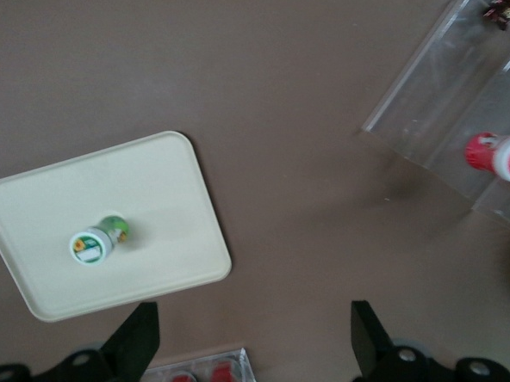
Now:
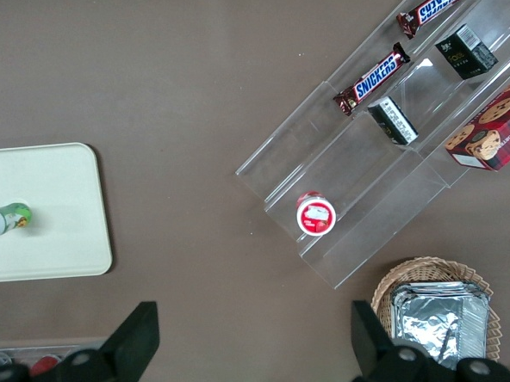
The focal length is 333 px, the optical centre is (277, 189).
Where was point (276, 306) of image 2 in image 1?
[424, 275]
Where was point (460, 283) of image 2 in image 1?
out of view
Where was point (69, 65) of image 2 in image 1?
[138, 38]
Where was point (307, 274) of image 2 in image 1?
[456, 233]
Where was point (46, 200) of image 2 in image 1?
[142, 207]
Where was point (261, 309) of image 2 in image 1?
[407, 281]
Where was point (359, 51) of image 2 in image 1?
out of view
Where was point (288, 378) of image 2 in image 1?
[444, 350]
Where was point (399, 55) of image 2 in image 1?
out of view
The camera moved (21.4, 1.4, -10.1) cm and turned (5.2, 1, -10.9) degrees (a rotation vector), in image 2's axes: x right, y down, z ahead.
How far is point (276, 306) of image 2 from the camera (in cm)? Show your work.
Match in image 1: (424, 275)
Lens distortion: small
Without the rotation = (424, 275) rotated by (-5.2, -1, 10.9) degrees = (399, 334)
Shift in x = 399 - 276 = 123 px
Pixels from centre = 399 - 277 = 122 px
Depth = (focal length · move right - pixels from centre · move ahead) / shift = (333 · 21.4 - 122 · (-10.1)) / 123 = (7126.2 - (-1232.2)) / 123 = 8358.4 / 123 = 68.0 cm
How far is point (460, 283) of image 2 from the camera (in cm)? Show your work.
Match in image 1: out of view, so can't triangulate
Estimated depth ≈ 58.8 cm
